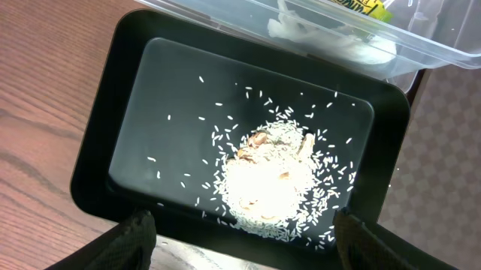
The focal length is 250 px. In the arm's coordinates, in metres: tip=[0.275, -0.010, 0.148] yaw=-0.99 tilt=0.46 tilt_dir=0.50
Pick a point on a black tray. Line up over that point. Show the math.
Black tray: pixel (167, 51)
Spot straight below the gripper: (234, 169)
Gap right in the image ~ -0.070 m
Gap up in the image ~ 0.120 m
Image right, in the arm's axes = (cos(yaw), sin(yaw)) = (cos(-0.99), sin(-0.99)) = (0.549, -0.836)
Image up, in the arm's axes = (-sin(yaw), cos(yaw)) = (0.836, 0.549)
Move = gap right * image right + gap up * image up = -0.070 * (0.549, -0.836) + 0.120 * (0.836, 0.549) = (0.062, 0.124) m
New position = tip + move = (0.275, -0.010) + (0.062, 0.124) = (0.337, 0.114) m
Length of the move = sqrt(0.062**2 + 0.124**2) = 0.139 m
Lined up to begin with (within 0.02 m)? 0.139 >= 0.02, so no
